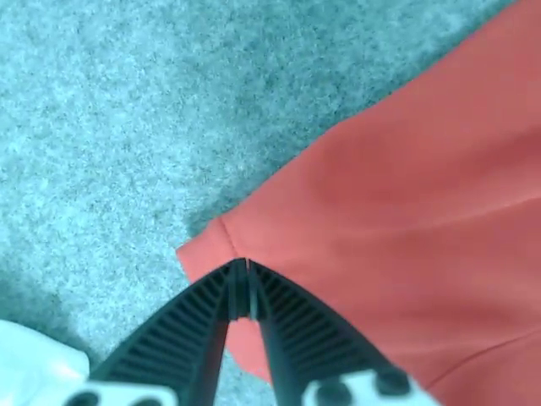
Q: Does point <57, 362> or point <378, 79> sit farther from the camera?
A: point <57, 362>
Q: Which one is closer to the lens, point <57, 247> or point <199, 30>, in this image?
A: point <199, 30>
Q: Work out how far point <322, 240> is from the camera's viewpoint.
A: 6.4 inches
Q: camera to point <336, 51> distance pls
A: 6.3 inches
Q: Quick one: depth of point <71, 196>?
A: 7.1 inches
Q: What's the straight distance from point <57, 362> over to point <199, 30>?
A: 6.6 inches
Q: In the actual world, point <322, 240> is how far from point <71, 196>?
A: 4.7 inches
